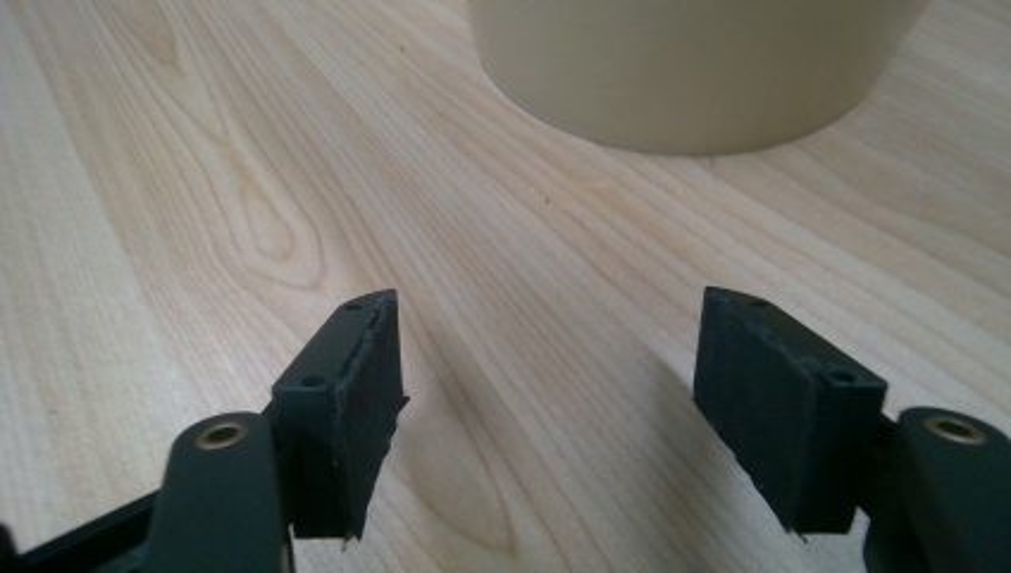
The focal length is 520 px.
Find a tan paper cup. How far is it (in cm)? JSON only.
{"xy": [671, 77], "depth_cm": 12.5}
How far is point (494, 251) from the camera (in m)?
0.13
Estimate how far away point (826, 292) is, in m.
0.12
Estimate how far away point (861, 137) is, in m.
0.14
